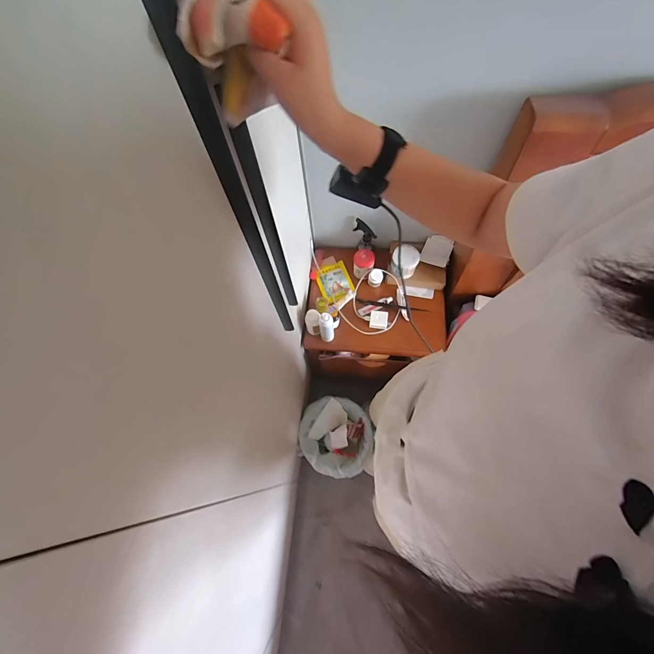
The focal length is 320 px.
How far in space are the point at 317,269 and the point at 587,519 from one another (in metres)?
1.049

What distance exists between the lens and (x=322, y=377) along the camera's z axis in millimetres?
1487

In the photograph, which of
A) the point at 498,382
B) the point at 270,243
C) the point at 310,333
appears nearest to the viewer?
the point at 498,382

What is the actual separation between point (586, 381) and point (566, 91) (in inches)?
28.15

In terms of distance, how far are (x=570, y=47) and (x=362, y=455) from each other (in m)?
1.104

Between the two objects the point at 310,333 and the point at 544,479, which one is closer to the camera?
the point at 544,479

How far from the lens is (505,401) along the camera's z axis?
21.3 centimetres

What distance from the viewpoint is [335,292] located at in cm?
113.4

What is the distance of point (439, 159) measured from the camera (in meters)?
0.371

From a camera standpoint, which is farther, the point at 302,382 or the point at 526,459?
the point at 302,382

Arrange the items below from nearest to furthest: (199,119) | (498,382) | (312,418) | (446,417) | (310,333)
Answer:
(498,382) → (446,417) → (199,119) → (310,333) → (312,418)

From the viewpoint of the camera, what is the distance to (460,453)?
239 mm

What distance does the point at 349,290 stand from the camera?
1111 millimetres

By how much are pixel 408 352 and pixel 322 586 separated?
0.941 meters

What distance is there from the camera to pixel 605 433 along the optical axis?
0.152m

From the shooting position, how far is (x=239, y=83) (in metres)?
0.306

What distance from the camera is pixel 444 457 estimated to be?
258 mm

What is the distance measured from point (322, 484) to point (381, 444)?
113.9cm

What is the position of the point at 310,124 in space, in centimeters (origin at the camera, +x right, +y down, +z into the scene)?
(-1.7, -20.0, 32.0)

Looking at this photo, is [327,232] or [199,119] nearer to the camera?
[199,119]

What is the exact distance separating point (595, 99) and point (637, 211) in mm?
624

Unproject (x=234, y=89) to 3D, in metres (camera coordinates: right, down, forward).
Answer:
(-0.088, -0.227, 0.310)

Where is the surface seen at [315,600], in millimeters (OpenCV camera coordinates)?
(-42, 1007, 1196)
